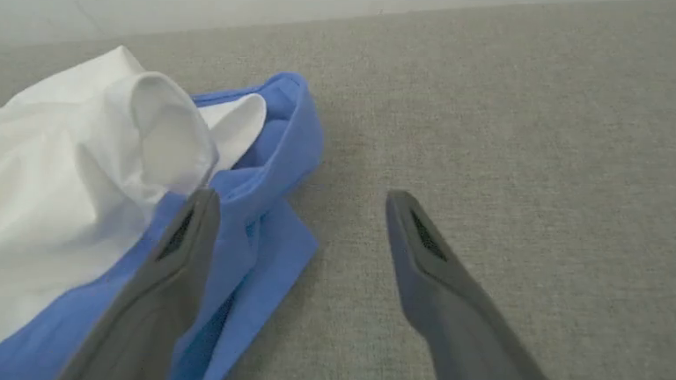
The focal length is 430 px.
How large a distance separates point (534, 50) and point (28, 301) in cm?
31.7

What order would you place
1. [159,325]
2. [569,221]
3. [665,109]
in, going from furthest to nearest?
[665,109] → [569,221] → [159,325]

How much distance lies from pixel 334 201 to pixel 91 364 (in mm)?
160

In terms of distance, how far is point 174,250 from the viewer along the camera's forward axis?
0.290 feet

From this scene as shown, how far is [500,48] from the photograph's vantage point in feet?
1.00

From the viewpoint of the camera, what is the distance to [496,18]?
0.34 meters

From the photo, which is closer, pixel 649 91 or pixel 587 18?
pixel 649 91

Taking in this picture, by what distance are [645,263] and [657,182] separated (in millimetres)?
49

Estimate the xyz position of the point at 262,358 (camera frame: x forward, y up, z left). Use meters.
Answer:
(0.169, -0.066, 0.029)

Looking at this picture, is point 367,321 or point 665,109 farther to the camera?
point 665,109

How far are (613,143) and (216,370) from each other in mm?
220

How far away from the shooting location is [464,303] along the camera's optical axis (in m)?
0.08

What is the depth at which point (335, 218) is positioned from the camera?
0.690 ft

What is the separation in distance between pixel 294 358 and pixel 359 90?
0.18 meters

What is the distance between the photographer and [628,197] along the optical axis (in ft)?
0.68

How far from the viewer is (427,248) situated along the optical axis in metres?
0.10

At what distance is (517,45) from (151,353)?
309 mm

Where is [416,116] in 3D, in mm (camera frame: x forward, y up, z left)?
(257, 44, -46)

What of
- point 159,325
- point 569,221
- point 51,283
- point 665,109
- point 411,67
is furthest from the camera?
point 411,67

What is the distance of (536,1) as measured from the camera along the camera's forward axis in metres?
0.49

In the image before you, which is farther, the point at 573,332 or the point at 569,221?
the point at 569,221

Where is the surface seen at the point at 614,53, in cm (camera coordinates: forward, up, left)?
(28.7, 8.9, -17.9)

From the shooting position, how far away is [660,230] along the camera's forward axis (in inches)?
7.66
